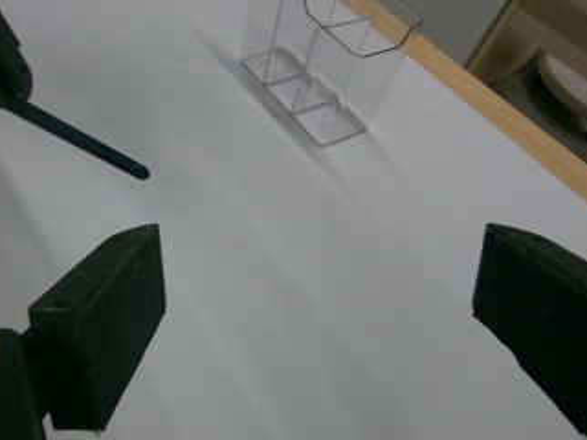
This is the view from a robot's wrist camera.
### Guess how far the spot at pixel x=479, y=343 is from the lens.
25.9 centimeters.

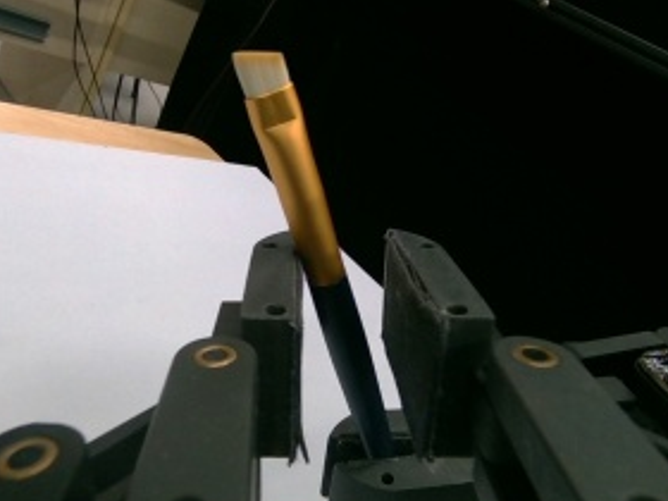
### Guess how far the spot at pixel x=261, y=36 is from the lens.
138.1 centimeters.

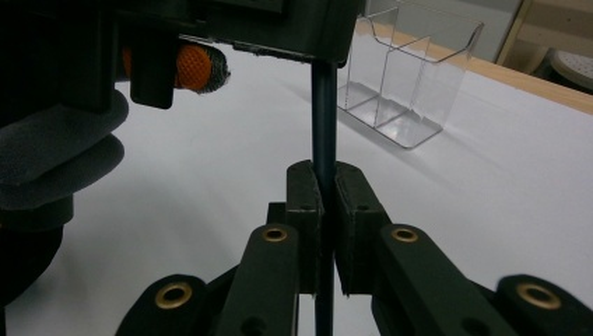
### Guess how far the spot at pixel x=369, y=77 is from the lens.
27.8 centimeters.

